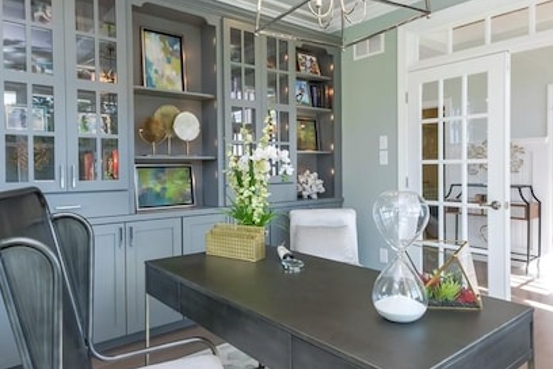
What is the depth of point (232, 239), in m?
2.049
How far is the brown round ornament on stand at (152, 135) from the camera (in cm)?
324.6
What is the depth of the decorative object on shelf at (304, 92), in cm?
414.1
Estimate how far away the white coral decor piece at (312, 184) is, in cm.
408.2
